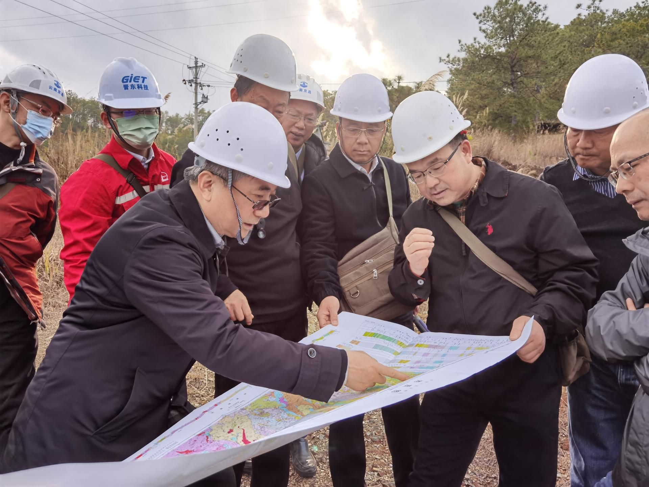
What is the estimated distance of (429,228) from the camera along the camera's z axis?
2.17 meters

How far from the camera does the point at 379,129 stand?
2875 millimetres

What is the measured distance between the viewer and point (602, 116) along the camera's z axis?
2.19 meters

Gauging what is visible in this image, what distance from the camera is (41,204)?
3.00 metres

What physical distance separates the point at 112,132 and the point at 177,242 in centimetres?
177

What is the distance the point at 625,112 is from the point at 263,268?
1831 mm

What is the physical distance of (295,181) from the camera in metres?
2.72

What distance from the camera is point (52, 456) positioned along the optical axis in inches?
58.9

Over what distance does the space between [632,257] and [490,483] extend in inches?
69.8

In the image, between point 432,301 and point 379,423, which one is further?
point 379,423

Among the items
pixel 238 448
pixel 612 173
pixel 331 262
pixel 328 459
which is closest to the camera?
pixel 238 448

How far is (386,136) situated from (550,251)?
6567 millimetres

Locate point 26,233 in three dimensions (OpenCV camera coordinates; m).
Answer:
(-1.80, -0.06, 2.96)

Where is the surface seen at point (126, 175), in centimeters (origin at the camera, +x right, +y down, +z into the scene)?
(-113, -39, 278)

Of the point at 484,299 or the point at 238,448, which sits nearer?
the point at 238,448

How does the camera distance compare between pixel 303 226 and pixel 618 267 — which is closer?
pixel 618 267

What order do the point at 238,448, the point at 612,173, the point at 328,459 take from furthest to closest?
the point at 328,459, the point at 612,173, the point at 238,448

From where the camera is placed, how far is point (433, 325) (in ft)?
7.14

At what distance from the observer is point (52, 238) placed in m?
8.07

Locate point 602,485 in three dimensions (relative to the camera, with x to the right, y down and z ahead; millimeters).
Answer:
(1011, 878, 1780)

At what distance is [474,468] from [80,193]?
2.98m

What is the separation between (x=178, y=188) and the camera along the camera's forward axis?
68.5 inches

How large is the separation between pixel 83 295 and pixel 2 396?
176cm
